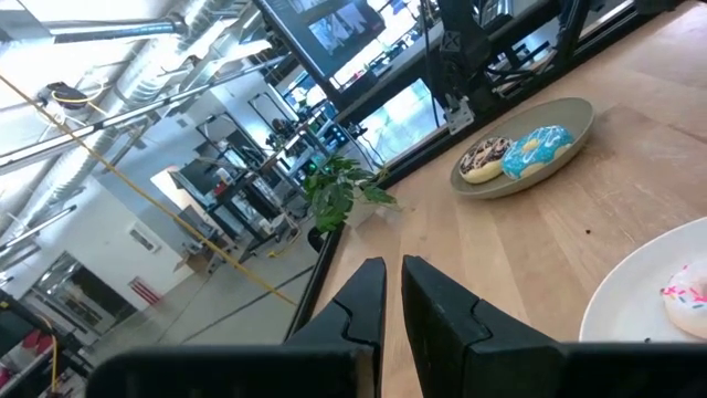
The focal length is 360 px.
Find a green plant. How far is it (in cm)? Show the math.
Pixel: (339, 176)
Edges: (309, 203), (374, 175)
Size in pixels = sqrt((374 - 309)^2 + (203 - 175)^2) = 71 px
Actual size ≈ 13.0 cm
Distance from the camera = focal length * actual size / size in pixels = 360 * 13.0 / 71 = 65.9 cm
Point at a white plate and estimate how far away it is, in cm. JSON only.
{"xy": [624, 314], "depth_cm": 22.5}
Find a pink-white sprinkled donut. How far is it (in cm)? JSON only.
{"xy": [683, 294], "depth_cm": 20.1}
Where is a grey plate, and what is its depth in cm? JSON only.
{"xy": [568, 112], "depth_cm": 45.4}
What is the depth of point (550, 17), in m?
0.893
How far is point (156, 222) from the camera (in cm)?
428.9
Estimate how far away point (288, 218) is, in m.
3.806
